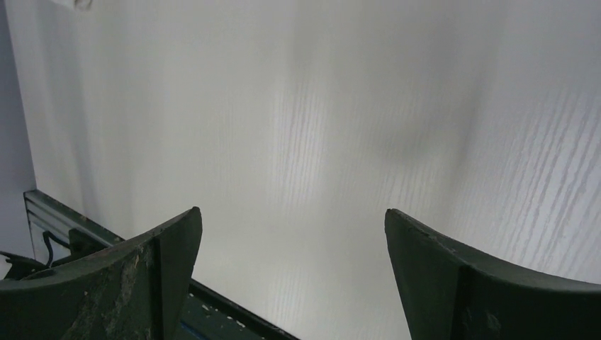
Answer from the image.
pixel [33, 213] z-depth (m) = 0.674
camera range to pixel [247, 252] (m) = 0.354
depth difference (pixel [239, 30] farther than pixel [441, 240]) (m) = 0.193
nearest to cam (pixel [208, 261]|pixel [77, 123]) = pixel [208, 261]
pixel [101, 298] z distance from camera (m) = 0.072
